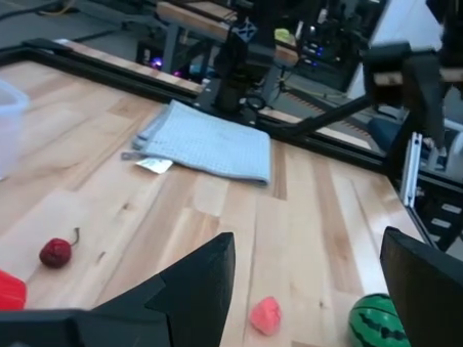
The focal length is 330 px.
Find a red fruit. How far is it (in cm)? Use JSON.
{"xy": [54, 255], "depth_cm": 26.8}
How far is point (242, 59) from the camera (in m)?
0.574
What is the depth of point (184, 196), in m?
0.415
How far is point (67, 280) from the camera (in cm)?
26.7
